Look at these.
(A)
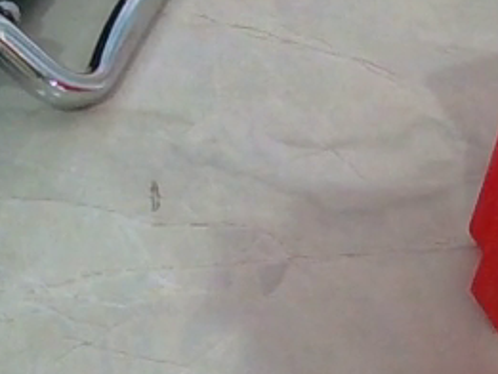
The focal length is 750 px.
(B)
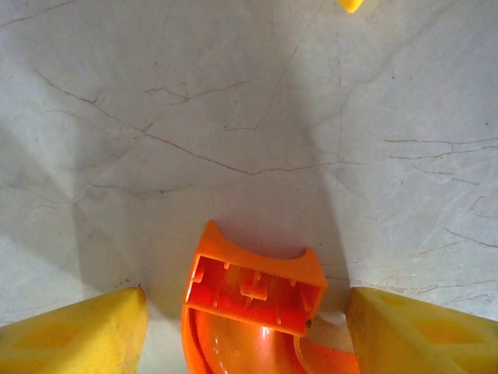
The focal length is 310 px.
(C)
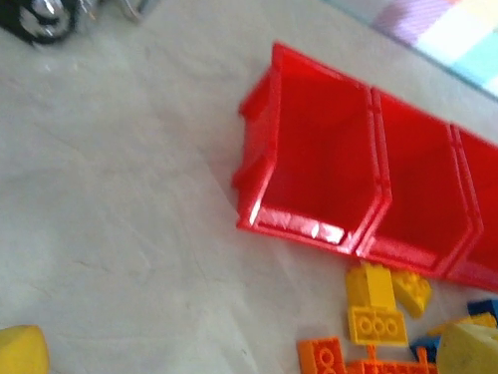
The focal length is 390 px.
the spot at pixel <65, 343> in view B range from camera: 69 mm
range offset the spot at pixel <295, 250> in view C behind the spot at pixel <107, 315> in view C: 103 mm
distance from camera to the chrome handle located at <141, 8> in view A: 249 mm
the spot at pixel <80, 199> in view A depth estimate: 204 mm
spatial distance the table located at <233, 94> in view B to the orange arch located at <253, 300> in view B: 52 mm
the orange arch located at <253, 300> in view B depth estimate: 76 mm
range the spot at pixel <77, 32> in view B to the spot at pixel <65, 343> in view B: 74 mm
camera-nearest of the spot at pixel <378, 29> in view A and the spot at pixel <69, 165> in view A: The spot at pixel <69, 165> in view A
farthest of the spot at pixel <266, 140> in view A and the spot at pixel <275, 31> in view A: The spot at pixel <275, 31> in view A
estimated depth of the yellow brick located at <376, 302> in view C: 367 mm
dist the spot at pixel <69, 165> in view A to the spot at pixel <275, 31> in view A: 85 mm
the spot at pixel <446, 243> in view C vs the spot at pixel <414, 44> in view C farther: The spot at pixel <414, 44> in view C
